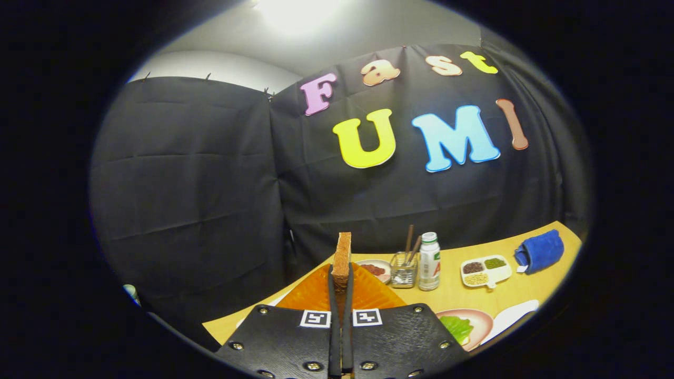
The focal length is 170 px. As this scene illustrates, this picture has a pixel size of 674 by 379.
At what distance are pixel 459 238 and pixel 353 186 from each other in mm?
613

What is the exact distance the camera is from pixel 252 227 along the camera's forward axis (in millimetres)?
890

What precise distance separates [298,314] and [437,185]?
77.0cm

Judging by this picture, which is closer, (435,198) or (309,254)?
(435,198)

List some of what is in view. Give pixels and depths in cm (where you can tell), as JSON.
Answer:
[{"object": "green cap", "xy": [429, 239], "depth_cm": 37.3}, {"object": "wooden table", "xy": [453, 295], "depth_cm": 31.2}, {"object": "white plate", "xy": [513, 316]}, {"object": "rolled blue cloth", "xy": [540, 251]}, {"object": "pinkish plate", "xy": [480, 319]}]

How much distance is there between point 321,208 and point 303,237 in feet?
0.919

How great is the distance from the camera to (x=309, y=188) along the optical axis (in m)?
1.030

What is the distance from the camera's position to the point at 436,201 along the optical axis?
0.688m

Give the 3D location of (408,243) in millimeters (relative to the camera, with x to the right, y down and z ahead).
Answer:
(214, 175, 507)

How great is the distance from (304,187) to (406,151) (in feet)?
2.095

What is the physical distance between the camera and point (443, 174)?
2.180 feet

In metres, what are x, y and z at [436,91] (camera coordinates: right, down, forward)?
(0.474, -0.606, 0.615)

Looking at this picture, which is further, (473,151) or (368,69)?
(368,69)

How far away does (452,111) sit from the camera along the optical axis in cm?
59.6

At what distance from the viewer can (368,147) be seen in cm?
83.3

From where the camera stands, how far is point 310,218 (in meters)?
1.048

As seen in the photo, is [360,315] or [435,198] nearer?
[360,315]

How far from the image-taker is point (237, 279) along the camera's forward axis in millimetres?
710
